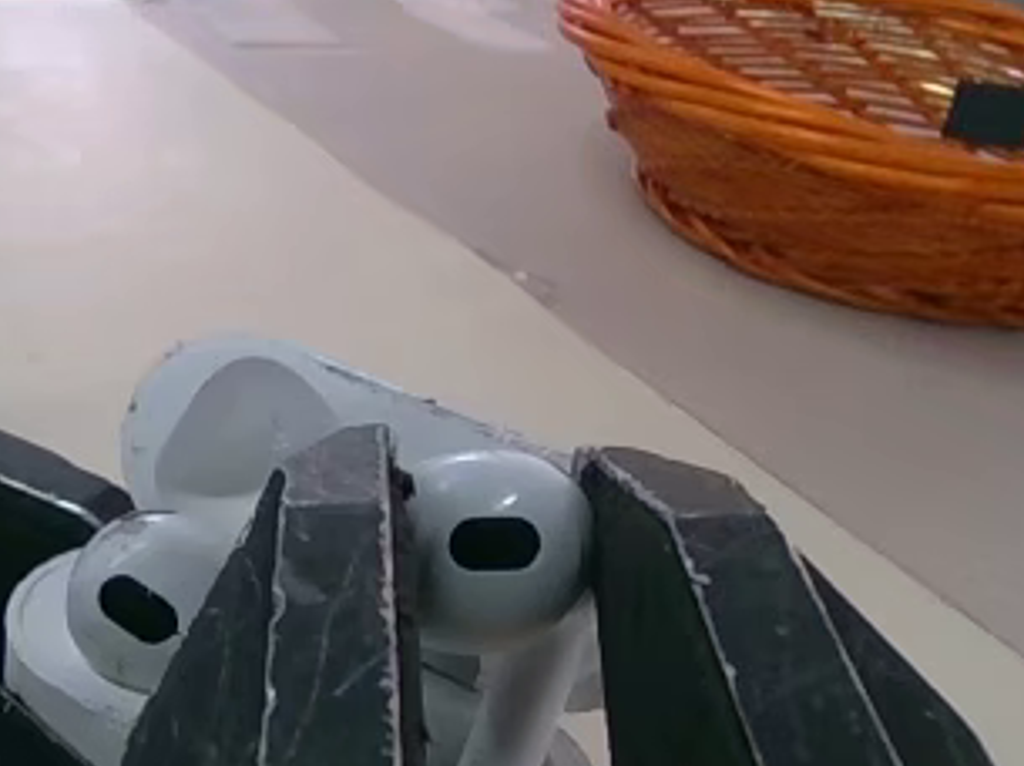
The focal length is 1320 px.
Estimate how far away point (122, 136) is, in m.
0.48
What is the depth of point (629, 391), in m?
0.36
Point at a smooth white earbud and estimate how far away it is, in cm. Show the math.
Pixel: (146, 572)
Opposite edges: (92, 666), (176, 517)
Apparent span = sqrt((176 - 92)**2 + (666 - 517)**2) = 171 px
Real span ~ 1.4 cm
Depth = focal length * real span / apparent span = 1320 * 1.4 / 171 = 10.8 cm
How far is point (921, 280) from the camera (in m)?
0.41
